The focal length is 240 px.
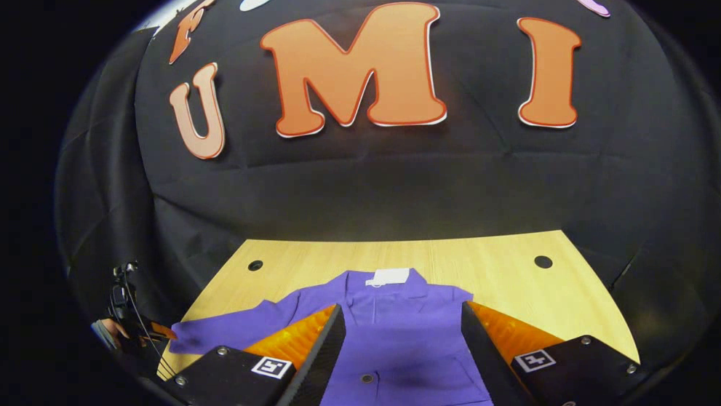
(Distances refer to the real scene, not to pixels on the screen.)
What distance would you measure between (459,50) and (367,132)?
26.1 cm

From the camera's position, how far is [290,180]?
1.894 ft

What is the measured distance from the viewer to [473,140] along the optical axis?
0.424 meters

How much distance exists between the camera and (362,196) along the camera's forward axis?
0.575 meters

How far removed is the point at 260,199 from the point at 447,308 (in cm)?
58.1

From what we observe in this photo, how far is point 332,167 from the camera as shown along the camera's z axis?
0.530 meters

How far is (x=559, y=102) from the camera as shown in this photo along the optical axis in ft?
1.011

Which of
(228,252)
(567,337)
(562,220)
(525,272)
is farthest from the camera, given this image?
(228,252)

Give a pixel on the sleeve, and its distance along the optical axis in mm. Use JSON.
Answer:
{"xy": [240, 327], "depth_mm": 409}

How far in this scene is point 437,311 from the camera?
0.402 metres

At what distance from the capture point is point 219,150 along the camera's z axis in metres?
0.554

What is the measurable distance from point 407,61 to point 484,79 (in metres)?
0.148

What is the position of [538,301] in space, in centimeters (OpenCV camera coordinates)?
(37.7, 24.4, 35.4)

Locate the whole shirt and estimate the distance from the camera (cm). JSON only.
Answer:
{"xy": [400, 348], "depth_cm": 33.0}

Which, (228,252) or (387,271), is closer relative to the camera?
(387,271)

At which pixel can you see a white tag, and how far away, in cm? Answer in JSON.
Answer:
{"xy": [387, 276], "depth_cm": 52.4}

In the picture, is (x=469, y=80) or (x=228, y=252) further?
(x=228, y=252)

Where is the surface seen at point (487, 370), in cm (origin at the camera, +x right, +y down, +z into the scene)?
(5.7, 9.3, 7.2)

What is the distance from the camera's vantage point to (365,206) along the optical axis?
23.45 inches

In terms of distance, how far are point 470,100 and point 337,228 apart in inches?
19.88
